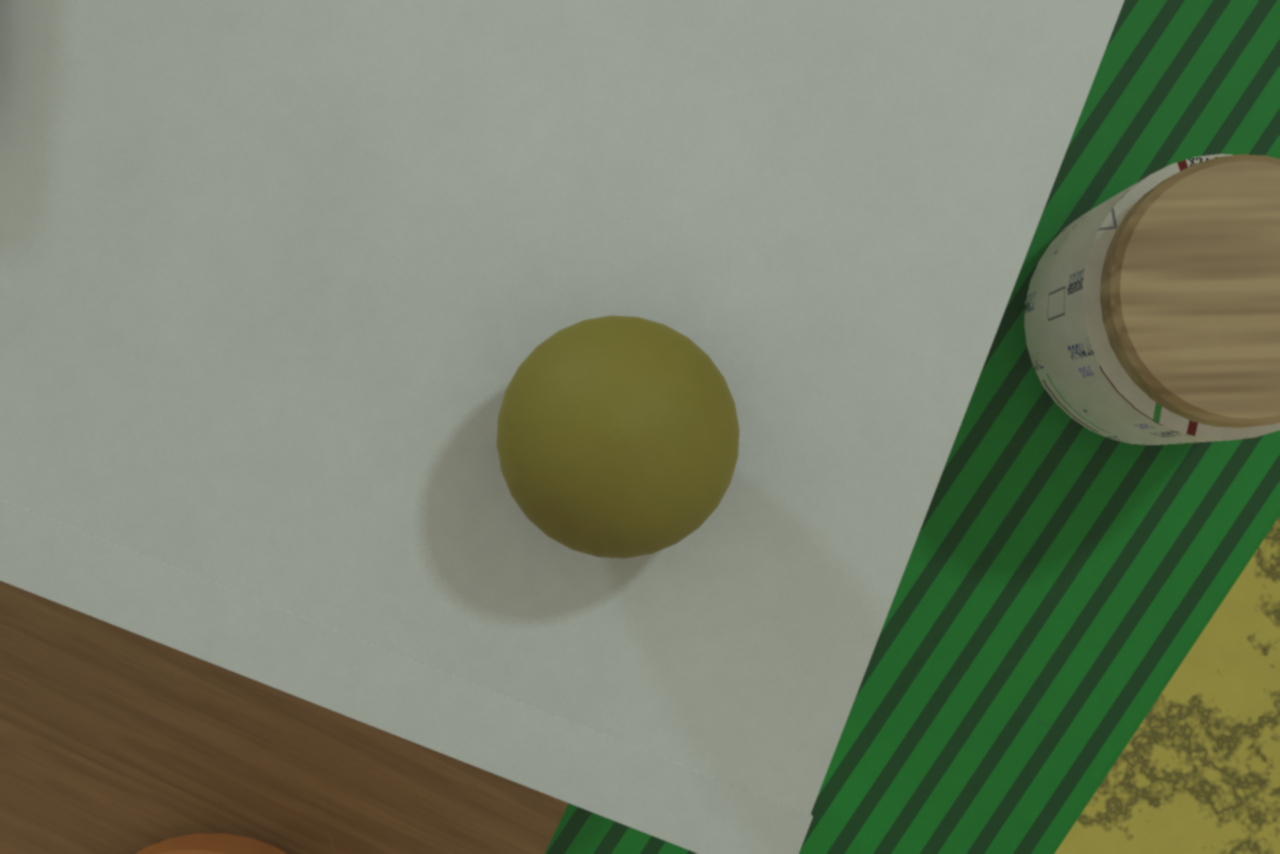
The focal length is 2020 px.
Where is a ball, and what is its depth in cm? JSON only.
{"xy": [618, 437], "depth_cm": 31.2}
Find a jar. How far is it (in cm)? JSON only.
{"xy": [1167, 306], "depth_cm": 50.2}
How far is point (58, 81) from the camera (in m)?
0.354
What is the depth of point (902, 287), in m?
0.353
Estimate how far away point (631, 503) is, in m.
0.315
